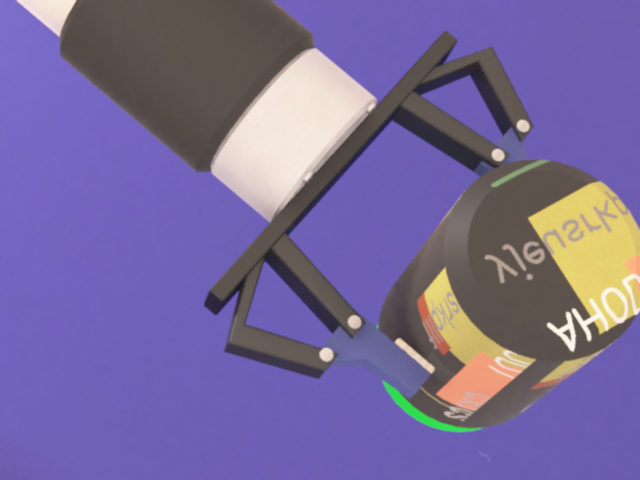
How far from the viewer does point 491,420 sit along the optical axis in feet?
2.03

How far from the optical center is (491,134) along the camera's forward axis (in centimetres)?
97.6

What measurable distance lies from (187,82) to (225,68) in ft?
0.04

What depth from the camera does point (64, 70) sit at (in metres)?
0.98

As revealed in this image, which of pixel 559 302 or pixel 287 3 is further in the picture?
pixel 287 3

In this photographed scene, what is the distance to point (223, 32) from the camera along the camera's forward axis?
58.2 cm

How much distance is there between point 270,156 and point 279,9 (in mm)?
54

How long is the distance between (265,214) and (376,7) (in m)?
0.41

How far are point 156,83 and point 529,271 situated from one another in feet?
0.46

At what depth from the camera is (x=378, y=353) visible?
584 millimetres

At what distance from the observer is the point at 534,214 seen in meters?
0.55

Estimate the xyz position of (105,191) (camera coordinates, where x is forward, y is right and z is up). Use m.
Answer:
(0.972, -0.119, 0.027)

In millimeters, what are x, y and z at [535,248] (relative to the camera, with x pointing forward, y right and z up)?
(545, 67, -3)

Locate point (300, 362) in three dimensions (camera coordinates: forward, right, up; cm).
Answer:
(57.7, -0.6, -4.0)

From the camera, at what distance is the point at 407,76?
614 mm

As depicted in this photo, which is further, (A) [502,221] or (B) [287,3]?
(B) [287,3]

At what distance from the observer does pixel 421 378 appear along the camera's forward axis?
584 millimetres

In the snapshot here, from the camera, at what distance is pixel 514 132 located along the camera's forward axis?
0.62 metres

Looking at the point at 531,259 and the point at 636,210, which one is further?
the point at 636,210

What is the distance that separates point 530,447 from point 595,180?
0.41m

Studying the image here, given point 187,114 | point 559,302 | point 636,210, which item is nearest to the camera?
point 559,302

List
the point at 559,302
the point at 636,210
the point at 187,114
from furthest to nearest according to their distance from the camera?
the point at 636,210 → the point at 187,114 → the point at 559,302

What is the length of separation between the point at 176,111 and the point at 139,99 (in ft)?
0.05
